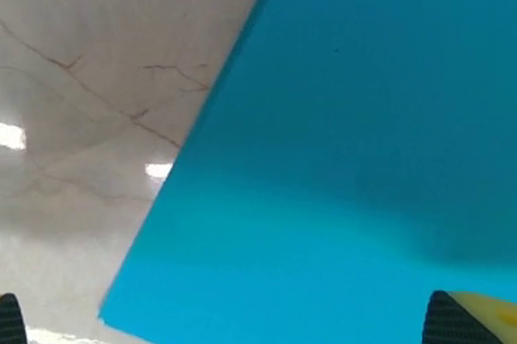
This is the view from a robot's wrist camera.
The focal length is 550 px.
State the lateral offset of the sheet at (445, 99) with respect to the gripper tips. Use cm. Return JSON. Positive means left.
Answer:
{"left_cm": -3.8}
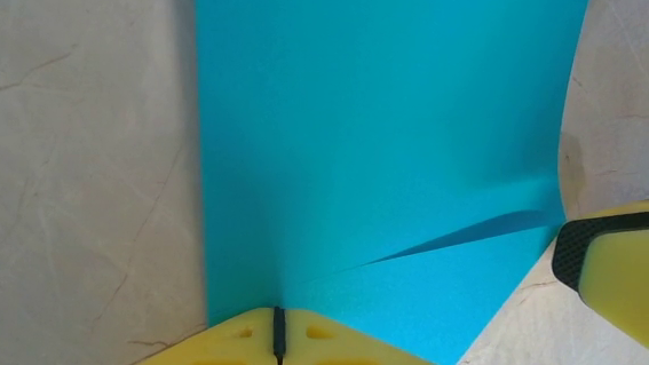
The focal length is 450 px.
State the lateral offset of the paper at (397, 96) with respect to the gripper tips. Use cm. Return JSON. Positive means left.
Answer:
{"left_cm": -2.4}
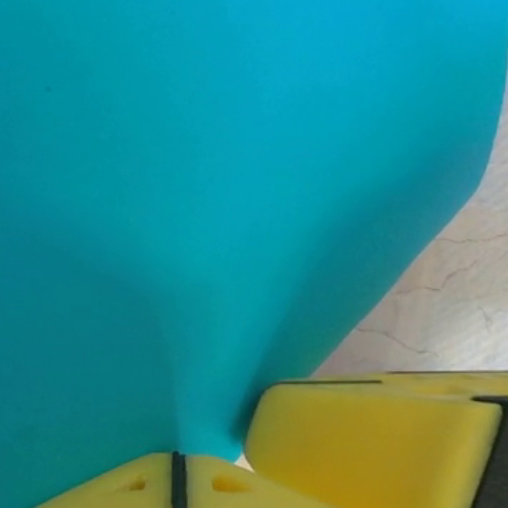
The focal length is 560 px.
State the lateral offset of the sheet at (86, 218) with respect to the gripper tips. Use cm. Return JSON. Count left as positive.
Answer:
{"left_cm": 1.4}
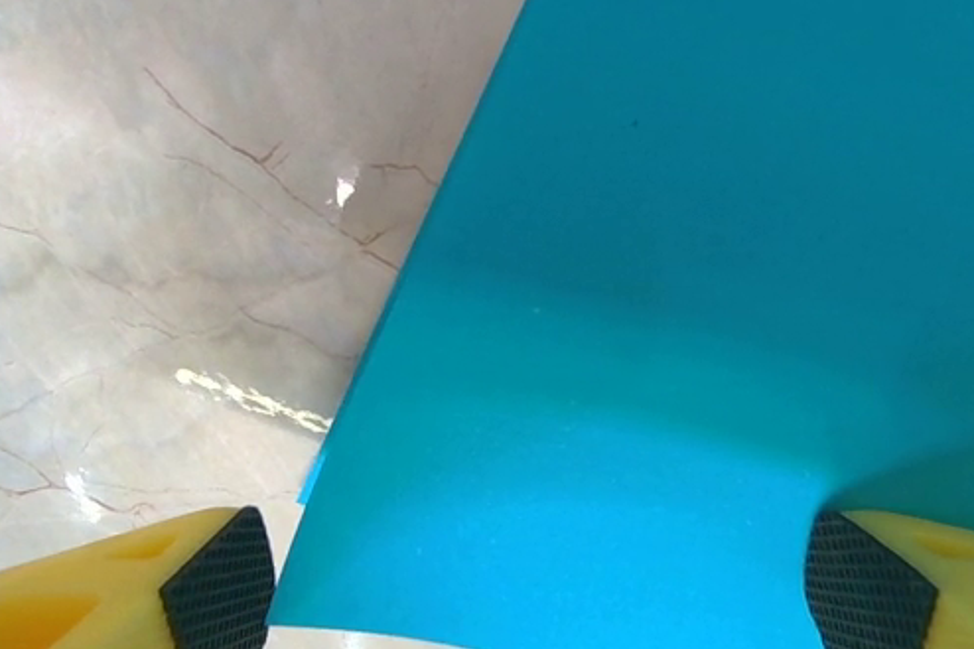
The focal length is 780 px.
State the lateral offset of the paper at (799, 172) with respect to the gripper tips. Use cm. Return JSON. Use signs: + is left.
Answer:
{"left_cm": -2.4}
